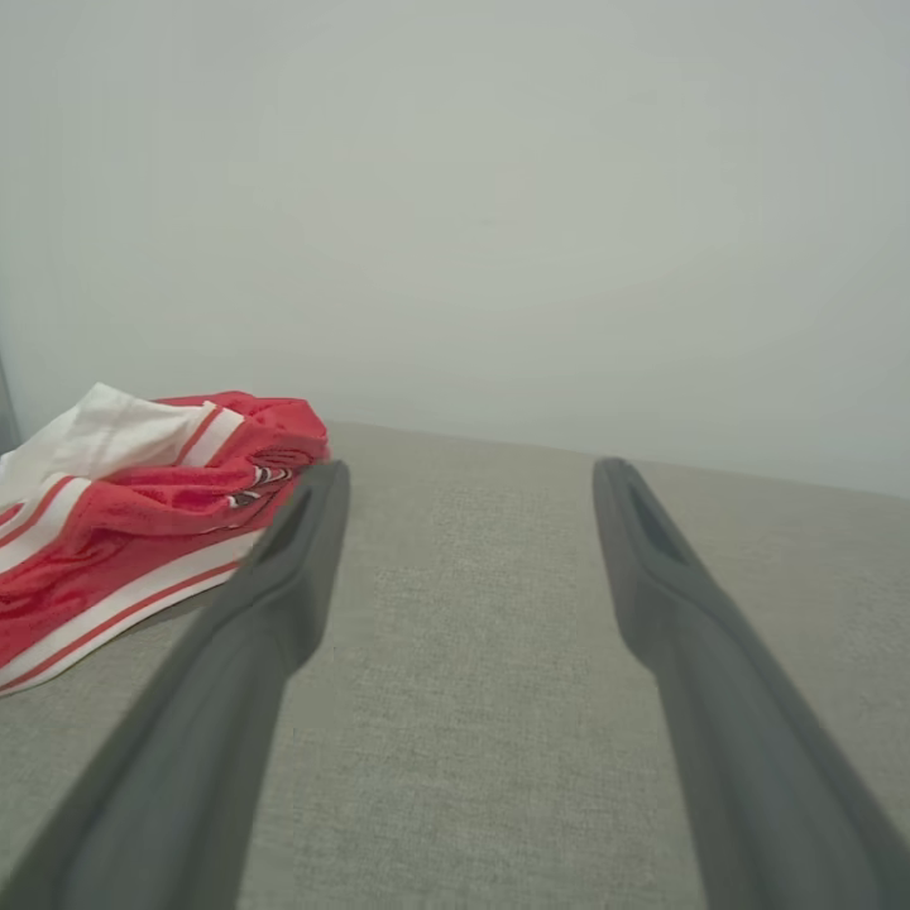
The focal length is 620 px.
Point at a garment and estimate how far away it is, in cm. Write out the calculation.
Position in the image: (138, 491)
Edges: (24, 443), (155, 612)
Size in the image = √((155 - 24)² + (612 - 443)²) = 214 px
True size ≈ 10.3 cm
Depth = focal length × true size / size in the image = 620 × 10.3 / 214 = 29.8 cm
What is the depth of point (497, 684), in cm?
27.3
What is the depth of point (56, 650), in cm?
26.4
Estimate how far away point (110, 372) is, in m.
0.721
